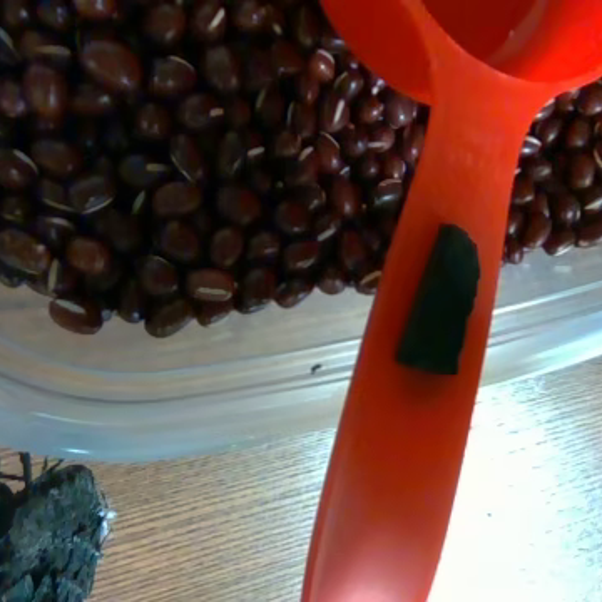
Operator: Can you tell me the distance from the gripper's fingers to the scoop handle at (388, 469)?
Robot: About 0.028 m from the scoop handle at (388, 469).
